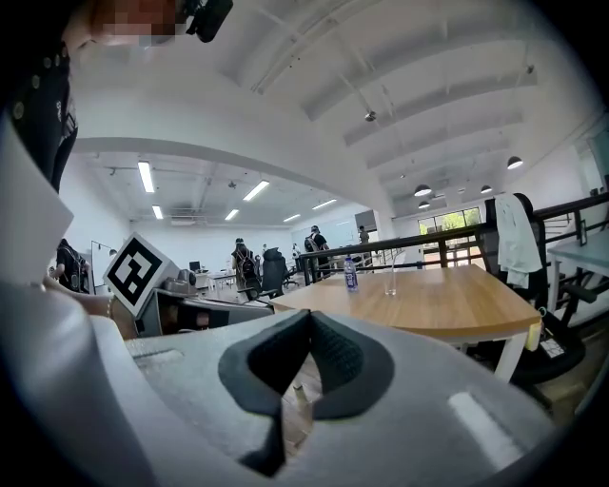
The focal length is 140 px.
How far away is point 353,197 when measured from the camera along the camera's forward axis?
11.221ft

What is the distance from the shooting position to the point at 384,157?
13.204ft

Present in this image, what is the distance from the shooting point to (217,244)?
19.231 ft

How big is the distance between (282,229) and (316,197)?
7.898 feet

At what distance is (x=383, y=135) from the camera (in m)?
3.14

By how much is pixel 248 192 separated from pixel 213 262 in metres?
3.82

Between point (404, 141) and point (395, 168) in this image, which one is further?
point (395, 168)

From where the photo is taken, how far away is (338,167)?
2987 mm

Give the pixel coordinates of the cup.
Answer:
[390, 282]

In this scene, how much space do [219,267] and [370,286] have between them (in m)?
6.56

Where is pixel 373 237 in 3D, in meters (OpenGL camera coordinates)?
(2.717, 0.121, -5.542)

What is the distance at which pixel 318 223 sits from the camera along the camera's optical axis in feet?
20.91

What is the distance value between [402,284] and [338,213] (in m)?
5.58

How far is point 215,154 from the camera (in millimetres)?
1395

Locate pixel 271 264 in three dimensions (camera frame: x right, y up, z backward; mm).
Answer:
(-493, -348, -1986)

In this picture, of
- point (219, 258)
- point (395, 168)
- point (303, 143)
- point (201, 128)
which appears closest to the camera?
point (201, 128)

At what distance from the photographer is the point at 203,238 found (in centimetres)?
554.4

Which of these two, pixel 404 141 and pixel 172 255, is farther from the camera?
pixel 172 255
